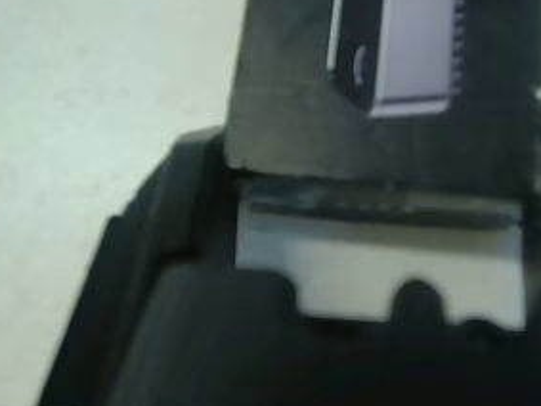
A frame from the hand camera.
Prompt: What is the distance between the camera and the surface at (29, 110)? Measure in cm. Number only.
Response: 12.5

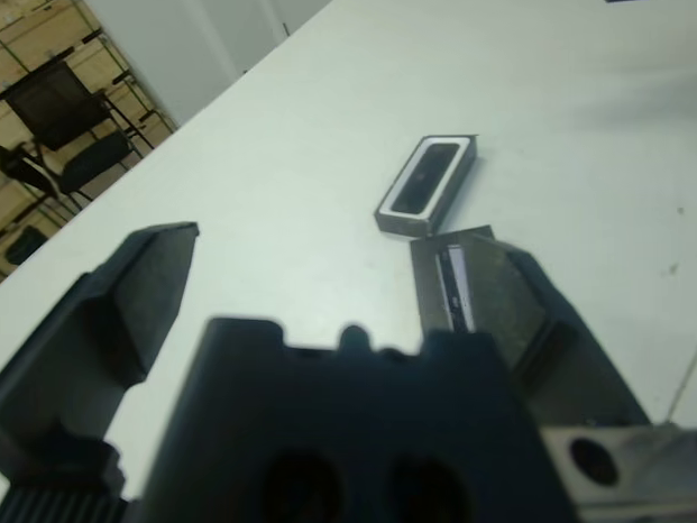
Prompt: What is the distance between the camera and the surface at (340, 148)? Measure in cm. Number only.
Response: 39.8

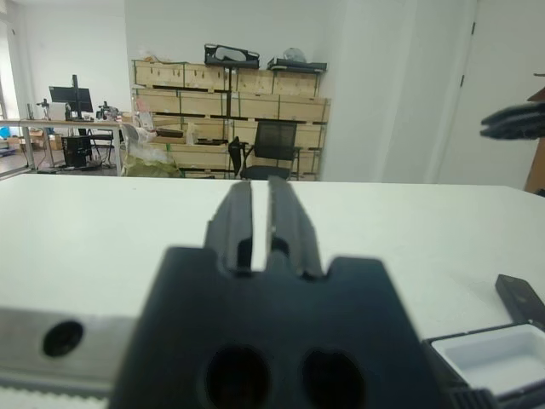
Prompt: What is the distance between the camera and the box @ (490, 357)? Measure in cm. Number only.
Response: 17.2

